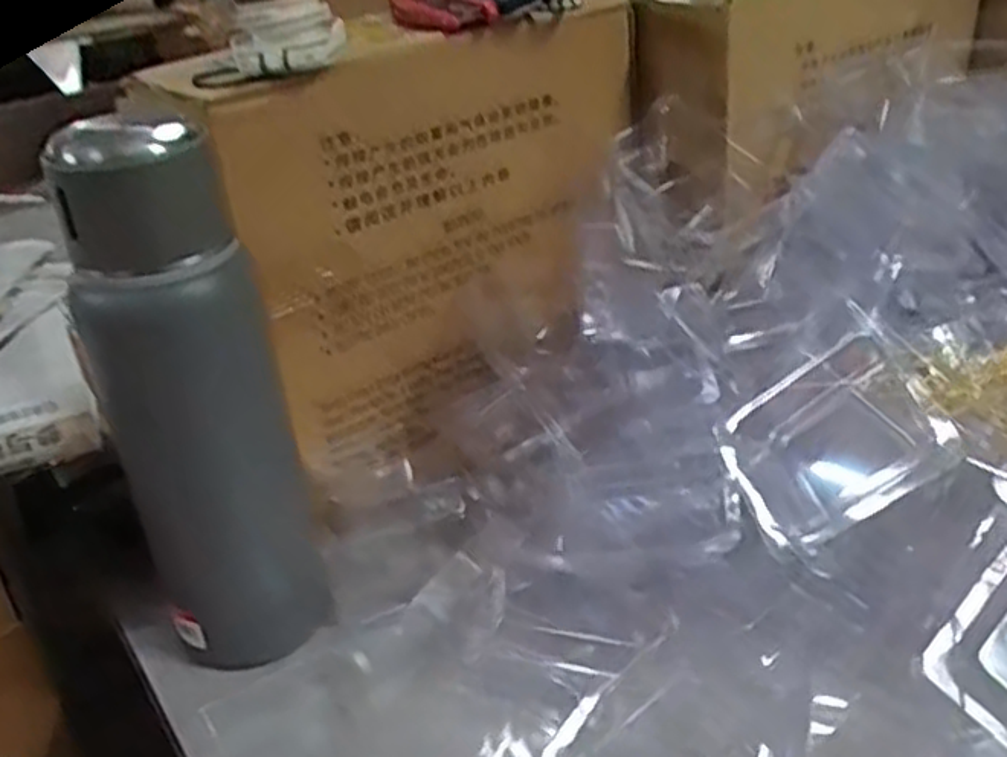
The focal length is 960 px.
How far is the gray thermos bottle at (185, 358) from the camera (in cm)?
47.7
